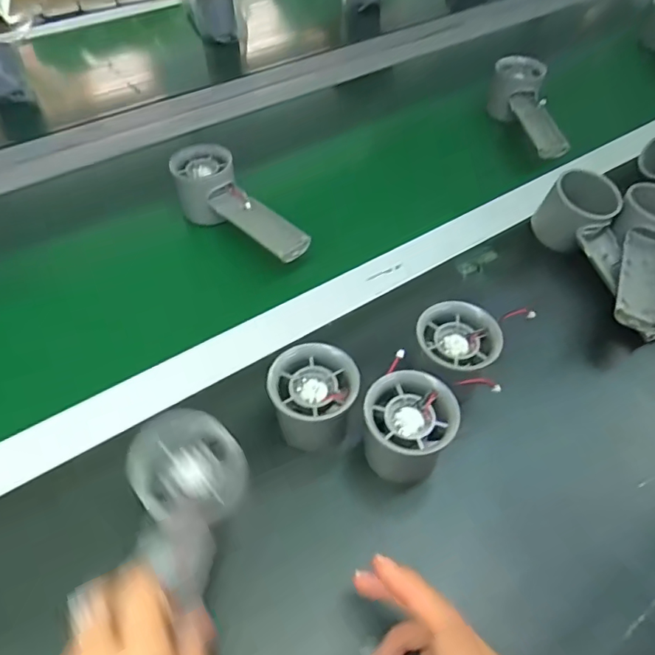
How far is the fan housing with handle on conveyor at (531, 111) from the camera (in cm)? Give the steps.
Opposite edges: (513, 55), (544, 159)
Actual span: about 12.5 cm
Span in the image = sqrt((544 - 513)^2 + (159 - 55)^2) = 109 px
Focal length: about 520 px
Distance from the camera = focal length * actual span / span in the image = 520 * 12.5 / 109 = 59.6 cm
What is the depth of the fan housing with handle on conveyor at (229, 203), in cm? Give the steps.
Opposite edges: (179, 149), (285, 263)
Actual span: about 14.5 cm
Span in the image = sqrt((285 - 179)^2 + (263 - 149)^2) = 156 px
Distance from the camera = focal length * actual span / span in the image = 520 * 14.5 / 156 = 48.3 cm
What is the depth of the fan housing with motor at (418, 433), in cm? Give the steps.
Opposite edges: (412, 369), (411, 484)
Actual span: about 7.3 cm
Span in the image = sqrt((412 - 411)^2 + (484 - 369)^2) = 115 px
Distance from the camera = focal length * actual span / span in the image = 520 * 7.3 / 115 = 33.0 cm
